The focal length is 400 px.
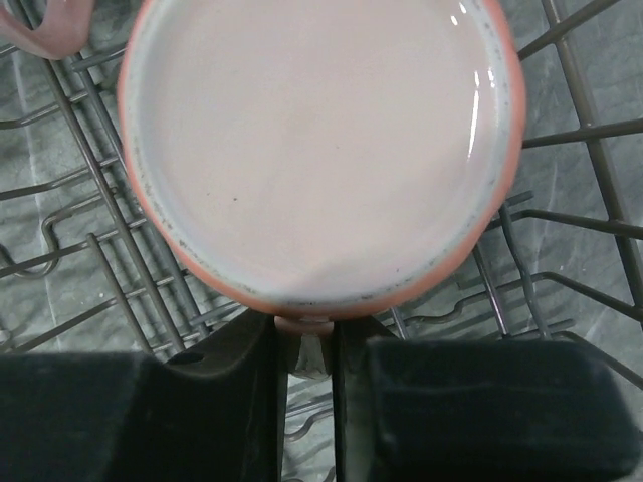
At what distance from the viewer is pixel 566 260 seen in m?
0.18

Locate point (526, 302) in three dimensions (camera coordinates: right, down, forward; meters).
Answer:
(0.092, 0.030, 0.183)

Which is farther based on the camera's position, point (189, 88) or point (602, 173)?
point (602, 173)

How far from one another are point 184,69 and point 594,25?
0.17 metres

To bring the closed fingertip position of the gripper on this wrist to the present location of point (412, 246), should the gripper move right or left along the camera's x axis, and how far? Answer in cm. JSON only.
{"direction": "right", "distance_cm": 2.0}

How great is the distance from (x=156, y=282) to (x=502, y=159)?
0.16m

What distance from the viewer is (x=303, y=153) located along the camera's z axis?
80mm

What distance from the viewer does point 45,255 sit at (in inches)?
7.20

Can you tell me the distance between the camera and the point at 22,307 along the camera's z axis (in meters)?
0.19

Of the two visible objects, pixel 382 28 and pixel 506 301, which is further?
pixel 506 301

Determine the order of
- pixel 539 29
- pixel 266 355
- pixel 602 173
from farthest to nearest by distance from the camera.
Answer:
1. pixel 539 29
2. pixel 602 173
3. pixel 266 355

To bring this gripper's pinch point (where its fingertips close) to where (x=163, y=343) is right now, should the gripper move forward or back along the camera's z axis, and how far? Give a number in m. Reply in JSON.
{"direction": "forward", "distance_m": 0.037}

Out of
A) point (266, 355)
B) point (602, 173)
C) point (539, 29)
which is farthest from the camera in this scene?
point (539, 29)

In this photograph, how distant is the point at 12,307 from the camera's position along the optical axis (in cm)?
18.8

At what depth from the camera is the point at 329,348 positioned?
4.21 inches

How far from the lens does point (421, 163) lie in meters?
0.08

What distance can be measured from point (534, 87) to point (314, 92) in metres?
0.13

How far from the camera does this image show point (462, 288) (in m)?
0.18

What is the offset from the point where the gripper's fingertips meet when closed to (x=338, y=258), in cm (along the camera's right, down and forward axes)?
(0.5, -1.3, -6.8)

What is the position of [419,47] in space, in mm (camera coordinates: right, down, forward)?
(18, -37, 76)

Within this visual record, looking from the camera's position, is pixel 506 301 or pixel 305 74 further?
pixel 506 301

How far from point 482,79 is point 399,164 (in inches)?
0.90

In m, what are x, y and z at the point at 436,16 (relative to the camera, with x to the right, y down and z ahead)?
(0.021, -0.043, 0.076)

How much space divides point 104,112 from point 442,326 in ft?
0.59

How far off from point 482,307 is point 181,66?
0.529 ft

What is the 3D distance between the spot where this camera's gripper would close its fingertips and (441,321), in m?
0.07

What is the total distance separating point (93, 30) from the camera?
16.6 cm
